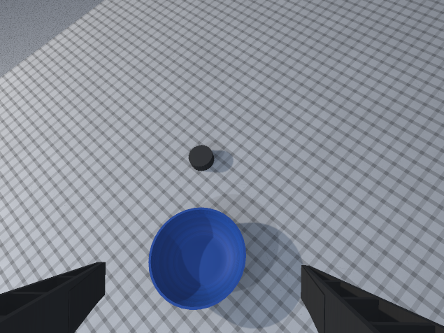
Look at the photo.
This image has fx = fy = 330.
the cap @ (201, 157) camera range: 478 mm
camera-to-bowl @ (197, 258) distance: 424 mm
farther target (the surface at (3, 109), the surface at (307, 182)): the surface at (3, 109)
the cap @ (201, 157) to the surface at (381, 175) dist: 248 mm
